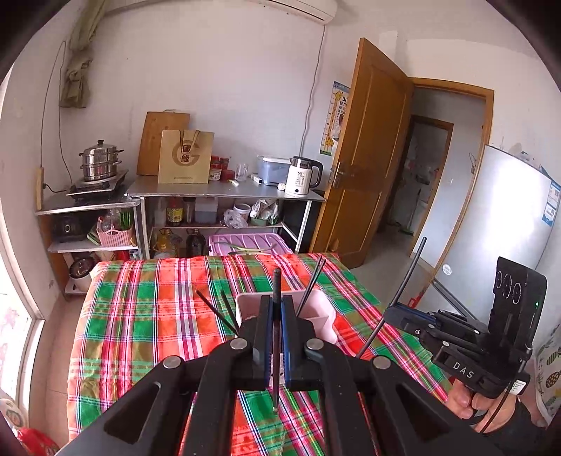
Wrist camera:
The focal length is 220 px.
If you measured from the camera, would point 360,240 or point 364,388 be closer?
point 364,388
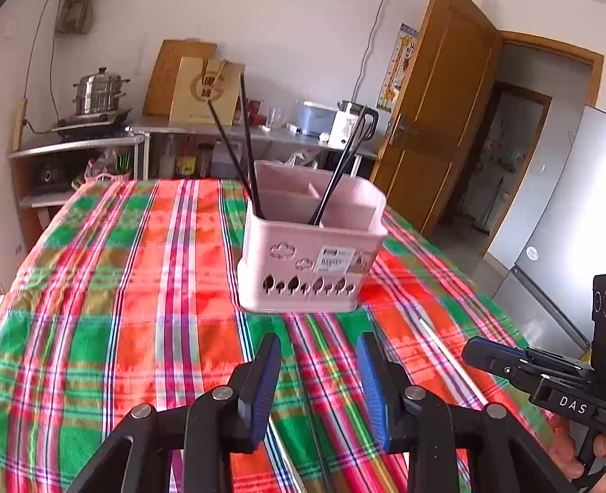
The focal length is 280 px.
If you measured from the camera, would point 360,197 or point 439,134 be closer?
point 360,197
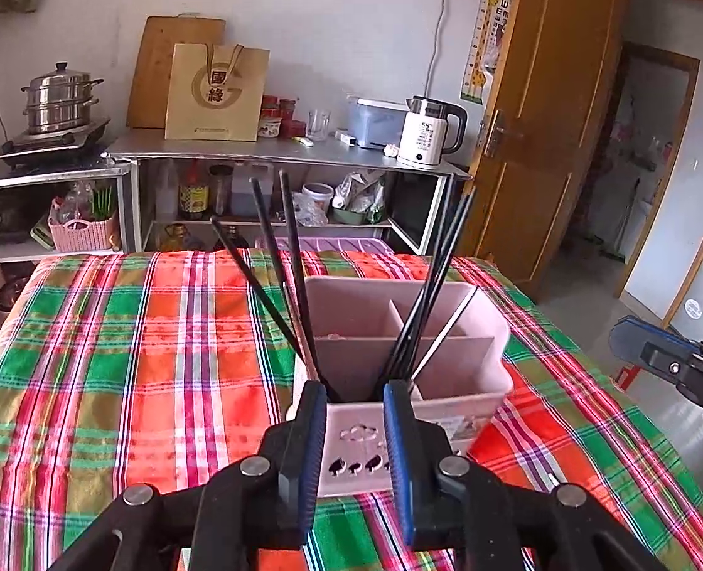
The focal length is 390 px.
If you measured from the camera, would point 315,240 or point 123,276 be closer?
point 123,276
